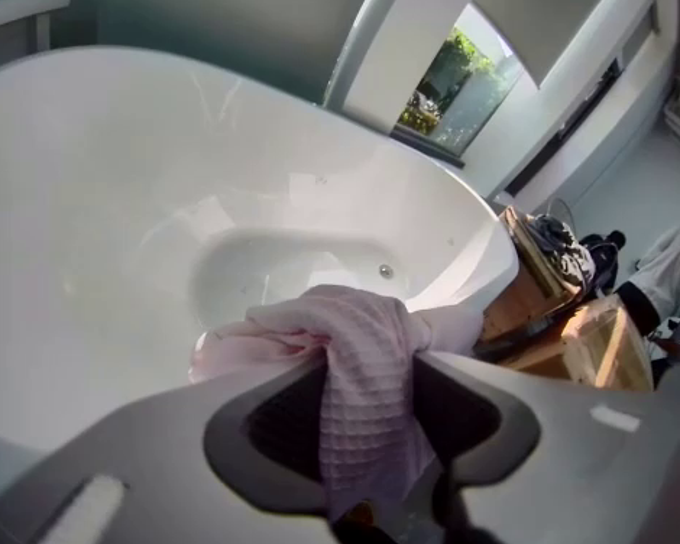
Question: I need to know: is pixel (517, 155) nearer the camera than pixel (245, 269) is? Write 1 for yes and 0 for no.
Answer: 0

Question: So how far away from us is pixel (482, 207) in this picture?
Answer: 69.3 centimeters

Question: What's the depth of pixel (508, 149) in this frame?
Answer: 88.5 centimeters

